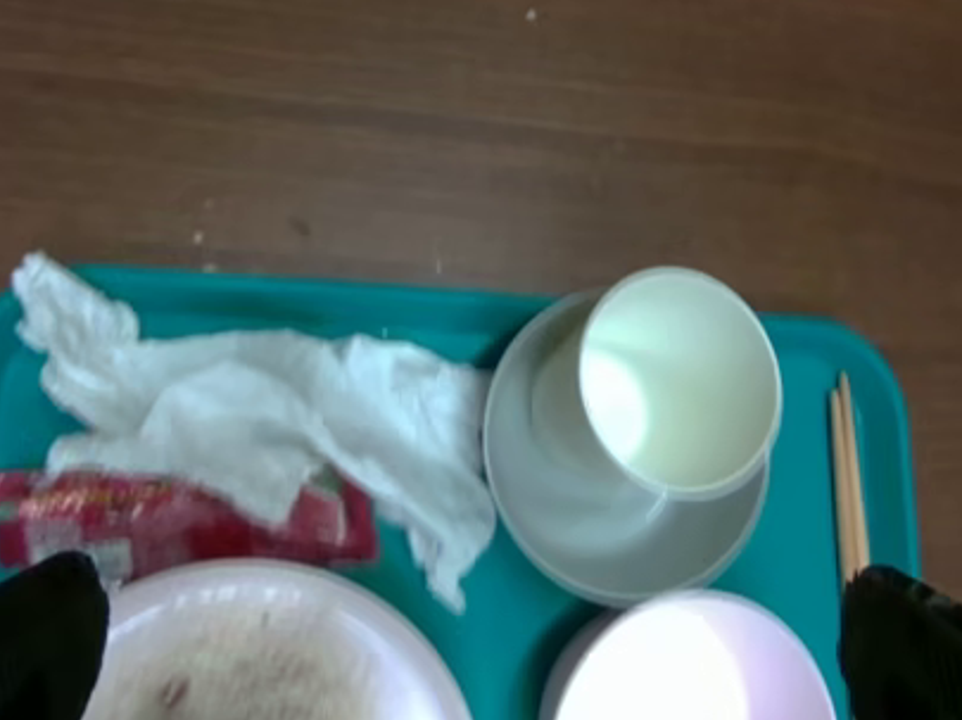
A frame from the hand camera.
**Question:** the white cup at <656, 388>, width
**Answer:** Approximately 0.080 m.

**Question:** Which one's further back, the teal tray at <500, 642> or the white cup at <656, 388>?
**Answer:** The teal tray.

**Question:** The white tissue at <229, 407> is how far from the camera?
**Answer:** Approximately 0.275 m.

